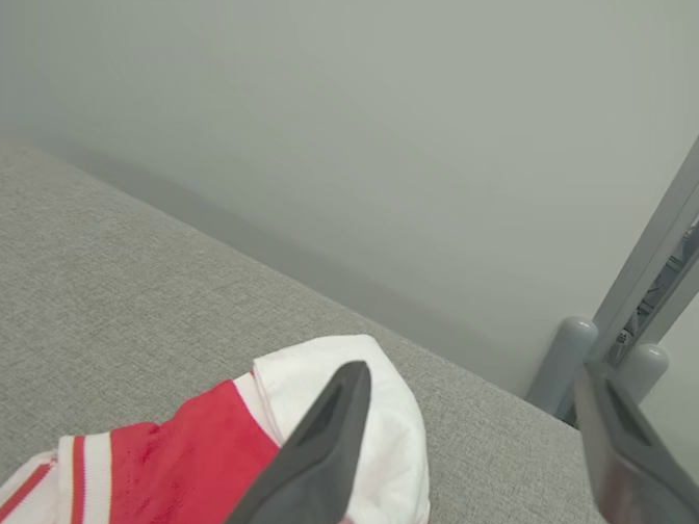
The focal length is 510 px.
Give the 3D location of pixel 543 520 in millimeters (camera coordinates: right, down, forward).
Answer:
(77, 105, 186)

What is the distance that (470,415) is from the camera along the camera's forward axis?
229 mm

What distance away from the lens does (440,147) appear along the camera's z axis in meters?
0.445

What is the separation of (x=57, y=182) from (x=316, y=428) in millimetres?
317

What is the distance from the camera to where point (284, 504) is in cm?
7.0

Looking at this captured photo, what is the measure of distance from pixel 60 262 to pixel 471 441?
0.715ft

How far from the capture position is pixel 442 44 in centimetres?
41.1

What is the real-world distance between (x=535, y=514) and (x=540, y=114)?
1.005ft

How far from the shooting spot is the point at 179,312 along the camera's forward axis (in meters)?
0.266

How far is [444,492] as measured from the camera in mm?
194

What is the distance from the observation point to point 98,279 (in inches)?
11.00

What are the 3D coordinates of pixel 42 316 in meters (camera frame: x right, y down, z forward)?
(-0.132, 0.025, 0.255)

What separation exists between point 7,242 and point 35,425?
0.400ft

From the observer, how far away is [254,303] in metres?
0.279

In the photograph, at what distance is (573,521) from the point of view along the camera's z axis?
0.187m

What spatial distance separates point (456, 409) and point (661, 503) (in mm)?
176

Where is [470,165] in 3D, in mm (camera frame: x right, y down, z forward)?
(102, -82, 438)
